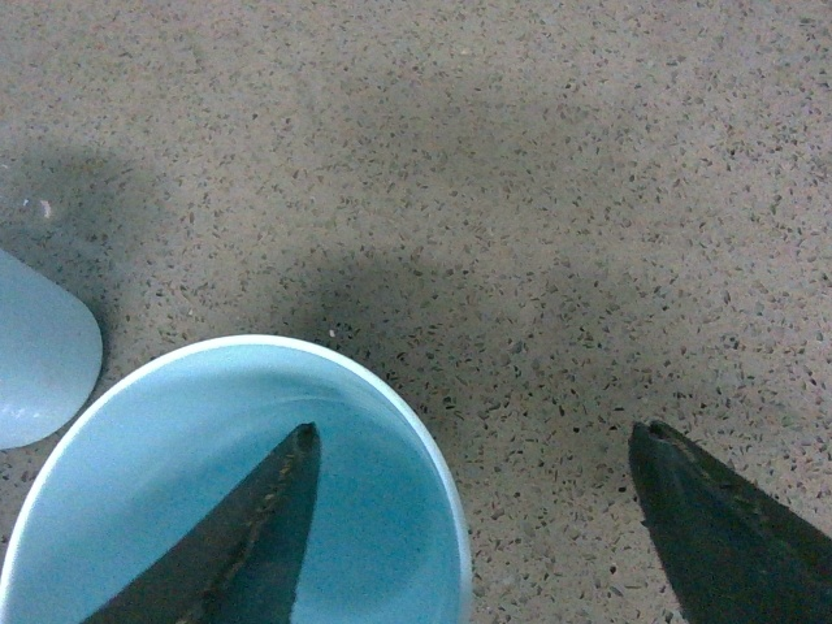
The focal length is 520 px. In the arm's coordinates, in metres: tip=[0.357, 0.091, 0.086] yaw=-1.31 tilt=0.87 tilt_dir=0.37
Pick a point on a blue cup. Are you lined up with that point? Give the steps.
Blue cup: pixel (157, 455)
Spot straight below the gripper: (466, 461)
Offset right in the picture ≈ -0.069 m
Offset up in the picture ≈ -0.003 m
Picture right, in the arm's axes = (cos(yaw), sin(yaw)) = (cos(-1.31), sin(-1.31)) = (0.258, -0.966)
Picture up, in the arm's axes = (-sin(yaw), cos(yaw)) = (0.966, 0.258)
Move = offset right · picture right + offset up · picture up = -0.069 · (0.258, -0.966) + (-0.003) · (0.966, 0.258) = (-0.021, 0.066) m
New position = tip + move = (0.357, 0.091) + (-0.021, 0.066) = (0.336, 0.157) m
Distance to move = √((-0.021)² + 0.066²) = 0.069 m
Lined up (within 0.02 m)? 0.069 ≥ 0.02, so no
